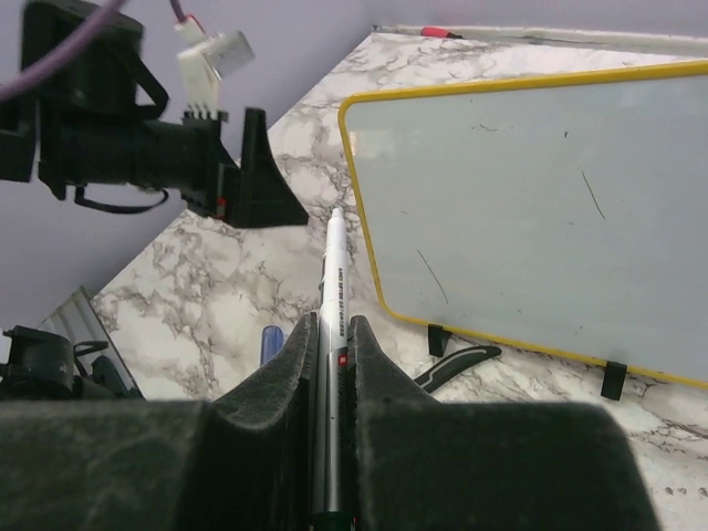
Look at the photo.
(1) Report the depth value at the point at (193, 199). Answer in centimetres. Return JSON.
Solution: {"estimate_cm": 38.8}
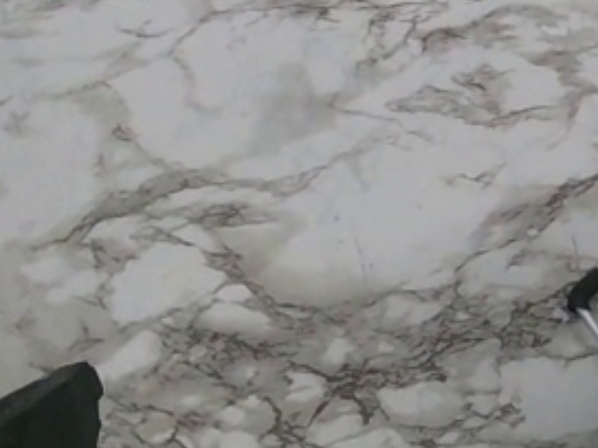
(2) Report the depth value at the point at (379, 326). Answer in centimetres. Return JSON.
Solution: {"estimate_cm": 42.4}
